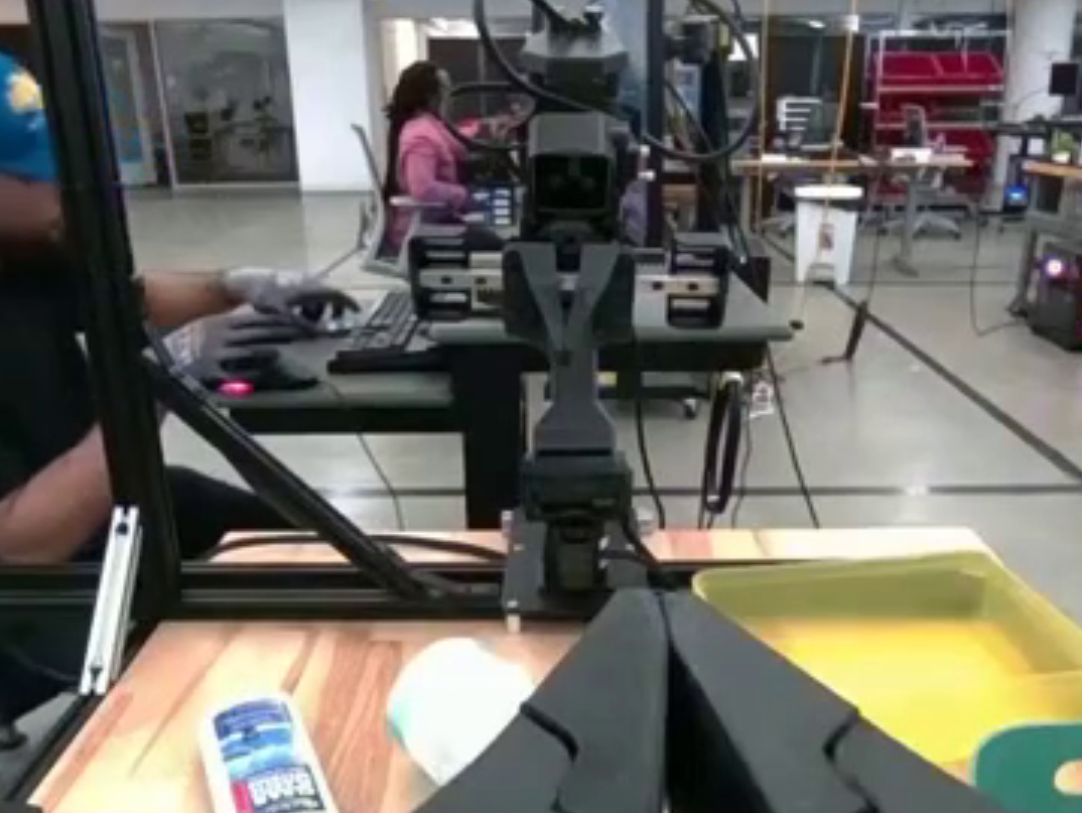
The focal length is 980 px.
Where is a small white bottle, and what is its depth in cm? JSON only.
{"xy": [270, 790], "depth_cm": 59.4}
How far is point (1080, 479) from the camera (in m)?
3.548
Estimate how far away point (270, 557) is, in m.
0.936
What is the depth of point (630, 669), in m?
0.084
